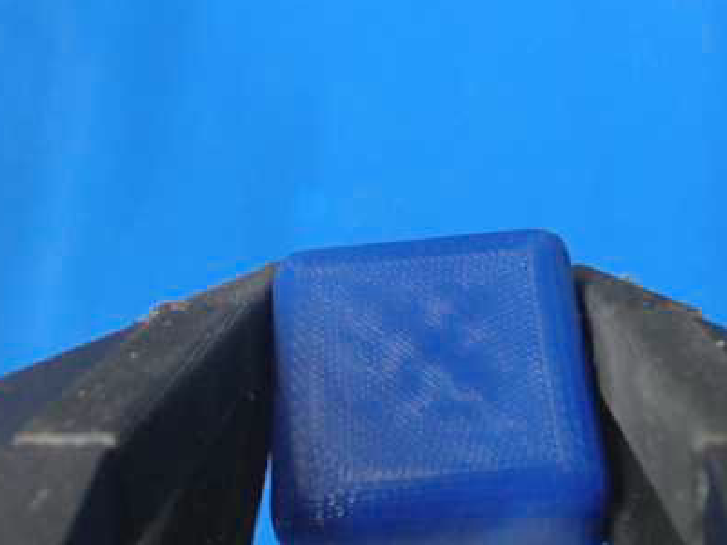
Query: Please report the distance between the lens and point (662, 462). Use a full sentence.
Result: In this image, the depth of point (662, 462) is roughly 10.1 cm.
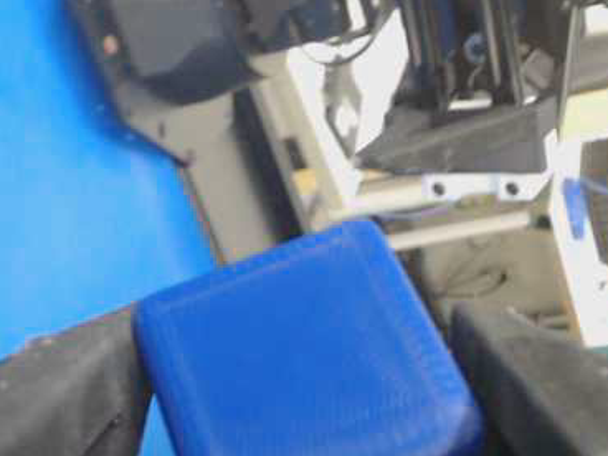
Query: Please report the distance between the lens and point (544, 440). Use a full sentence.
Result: In this image, the depth of point (544, 440) is roughly 10.9 cm.
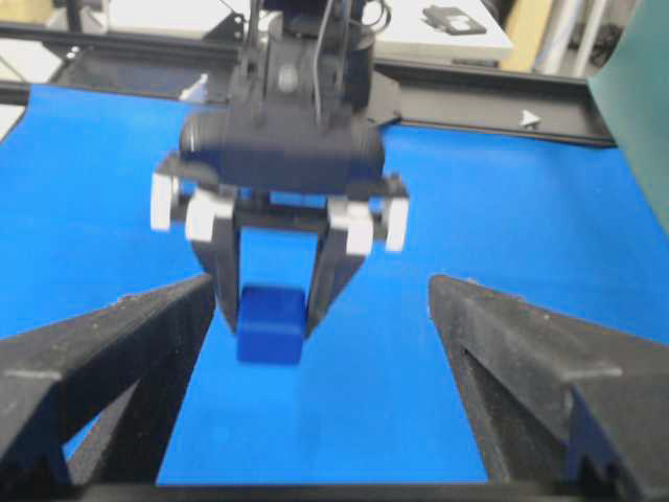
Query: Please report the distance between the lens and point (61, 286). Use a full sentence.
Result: In this image, the depth of point (61, 286) is roughly 52.9 cm.
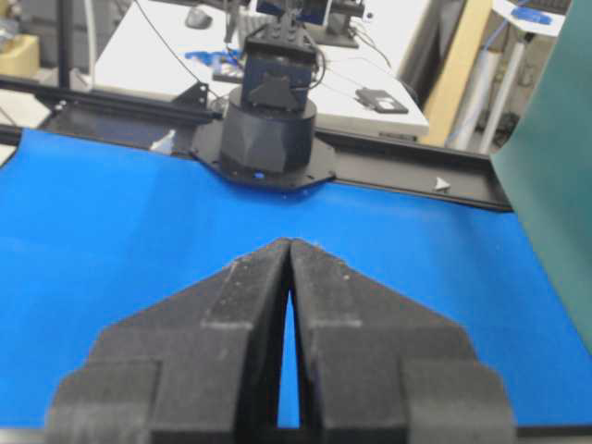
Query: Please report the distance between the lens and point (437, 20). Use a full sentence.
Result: In this image, the depth of point (437, 20) is roughly 254.5 cm.
